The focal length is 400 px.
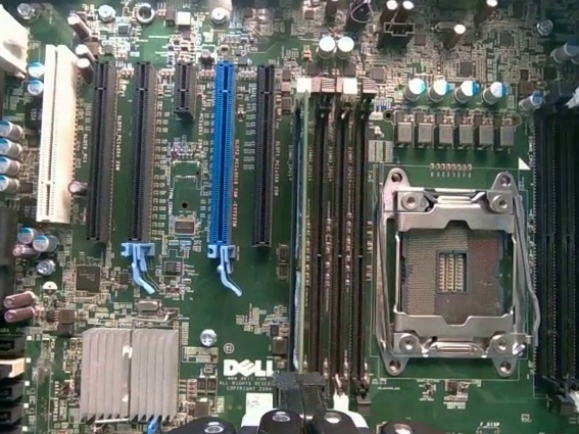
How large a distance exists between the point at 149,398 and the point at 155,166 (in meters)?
0.115

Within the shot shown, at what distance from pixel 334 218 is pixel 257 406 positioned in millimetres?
103

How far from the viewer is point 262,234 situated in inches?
7.72

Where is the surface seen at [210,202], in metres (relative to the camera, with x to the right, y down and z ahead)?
(-0.040, -0.007, 0.205)

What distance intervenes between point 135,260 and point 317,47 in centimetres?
14.2

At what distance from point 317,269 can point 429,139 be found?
0.285 feet

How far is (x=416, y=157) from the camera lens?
21.0cm

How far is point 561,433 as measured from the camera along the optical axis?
0.663ft

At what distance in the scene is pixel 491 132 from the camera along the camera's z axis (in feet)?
0.680

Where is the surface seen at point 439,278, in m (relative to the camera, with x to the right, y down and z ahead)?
(0.076, 0.031, 0.204)

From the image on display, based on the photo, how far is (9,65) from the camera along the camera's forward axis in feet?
0.645

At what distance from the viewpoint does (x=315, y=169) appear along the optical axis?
0.207 m

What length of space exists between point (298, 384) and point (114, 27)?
0.652ft

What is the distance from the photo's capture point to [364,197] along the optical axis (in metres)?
0.206

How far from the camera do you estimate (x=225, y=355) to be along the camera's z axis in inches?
7.85

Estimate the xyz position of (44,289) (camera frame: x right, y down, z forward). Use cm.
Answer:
(-12.4, 3.7, 19.8)

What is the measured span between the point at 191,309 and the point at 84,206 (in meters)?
0.076

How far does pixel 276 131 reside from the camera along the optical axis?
209 millimetres
